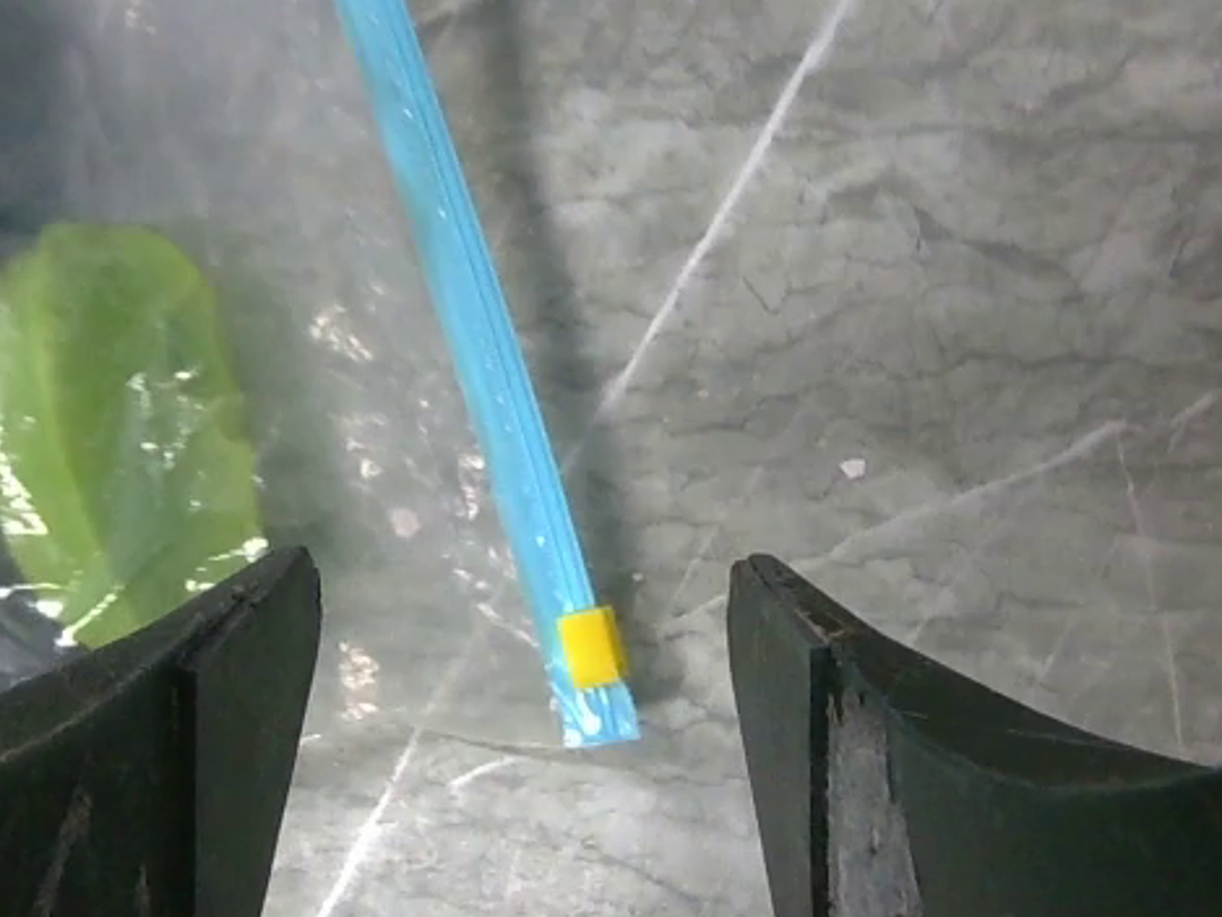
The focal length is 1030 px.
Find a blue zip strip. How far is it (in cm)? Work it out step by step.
Pixel: (597, 715)
Edge pixels: (431, 292), (496, 272)
Size in the image = √((496 − 431)² + (292 − 272)²) = 68 px
Physical size ≈ 1.3 cm
Depth = focal length × physical size ÷ size in the image = 1030 × 1.3 ÷ 68 = 19.7 cm
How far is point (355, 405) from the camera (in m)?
0.237
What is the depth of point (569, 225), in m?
0.219
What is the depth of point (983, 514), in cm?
18.6
